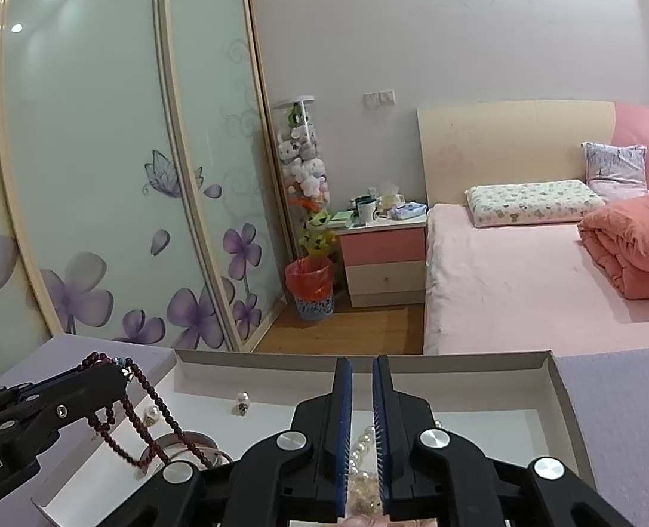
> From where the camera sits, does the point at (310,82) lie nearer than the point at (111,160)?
No
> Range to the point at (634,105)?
1.4 m
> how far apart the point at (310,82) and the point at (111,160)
1.3 m
